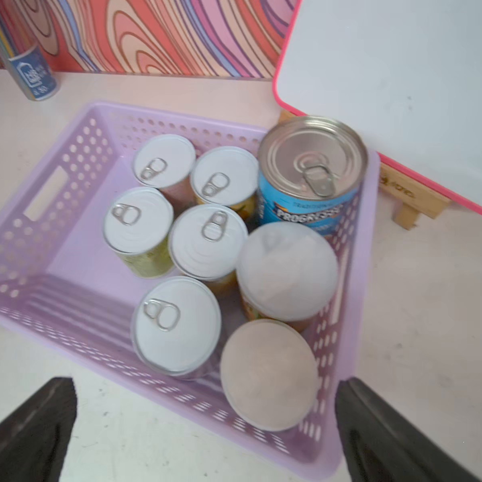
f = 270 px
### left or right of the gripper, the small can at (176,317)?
Pretty sure it's left.

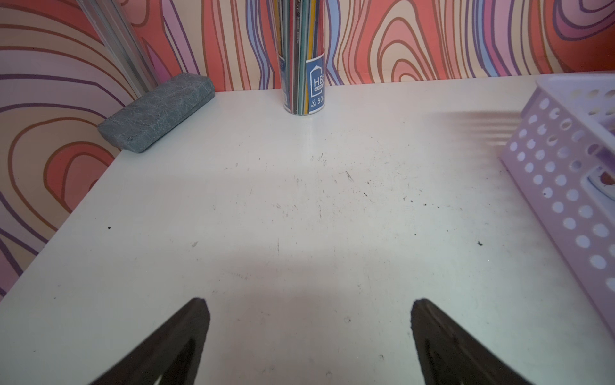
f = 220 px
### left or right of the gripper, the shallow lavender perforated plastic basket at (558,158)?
Pretty sure it's right.

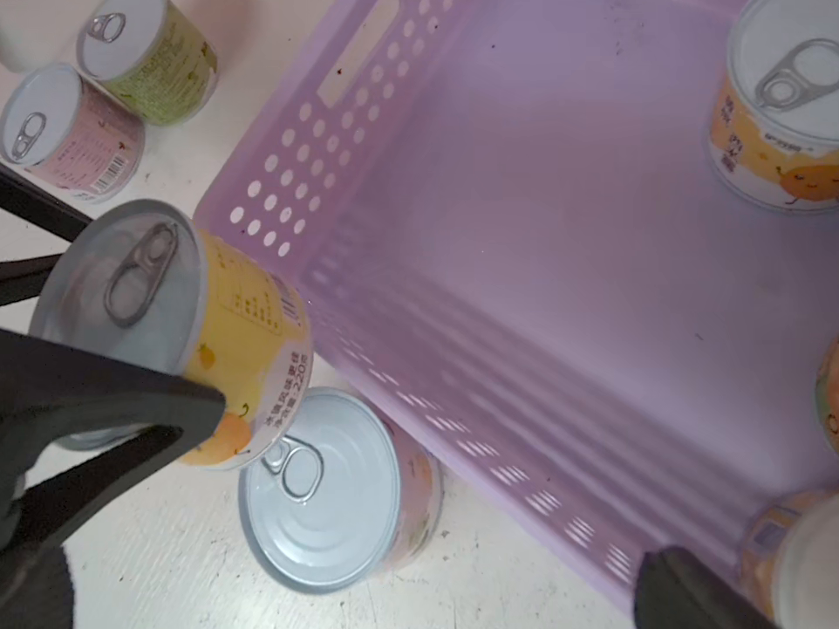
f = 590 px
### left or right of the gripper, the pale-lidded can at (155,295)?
Pretty sure it's left.

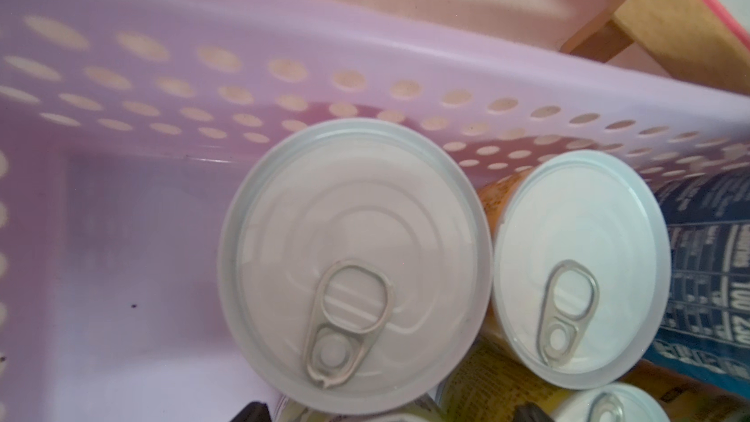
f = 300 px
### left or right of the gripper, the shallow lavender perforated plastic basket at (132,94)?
Pretty sure it's left.

